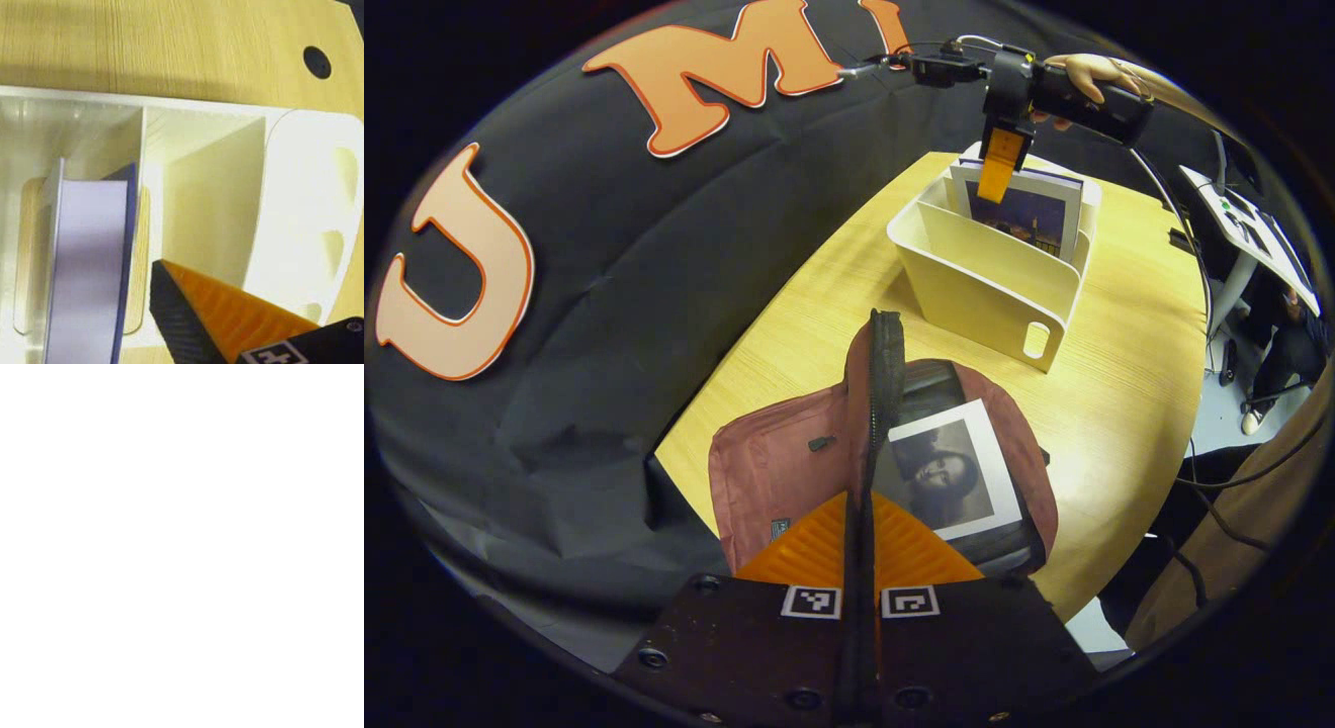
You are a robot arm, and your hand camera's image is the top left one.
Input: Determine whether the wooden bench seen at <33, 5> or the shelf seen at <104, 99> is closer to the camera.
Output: the shelf
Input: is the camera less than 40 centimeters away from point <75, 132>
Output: yes
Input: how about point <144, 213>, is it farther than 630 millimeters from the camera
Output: no
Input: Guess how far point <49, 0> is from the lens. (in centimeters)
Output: roughly 36.9 centimeters
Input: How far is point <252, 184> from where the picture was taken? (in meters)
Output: roughly 0.247 meters
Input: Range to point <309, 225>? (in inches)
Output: roughly 10.4 inches
